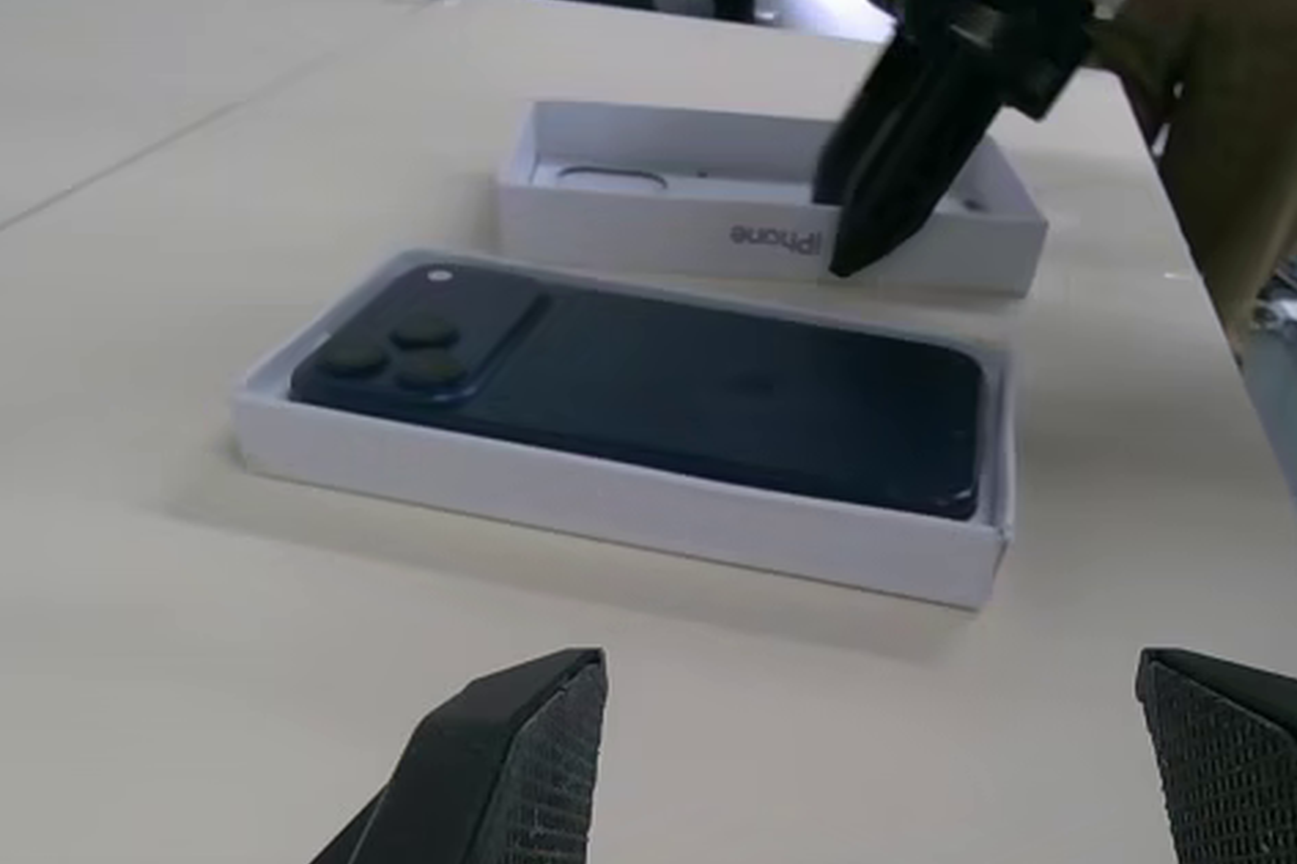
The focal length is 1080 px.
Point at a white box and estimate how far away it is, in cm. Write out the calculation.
Location: (878, 549)
Edges: (282, 346), (1012, 482)
Size in pixels = sqrt((1012 - 282)^2 + (482 - 346)^2) = 743 px
Real size: about 16.9 cm
Distance = focal length * real size / size in pixels = 1080 * 16.9 / 743 = 24.6 cm
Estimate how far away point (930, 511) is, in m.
0.223
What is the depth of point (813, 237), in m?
0.356
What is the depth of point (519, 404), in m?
0.235
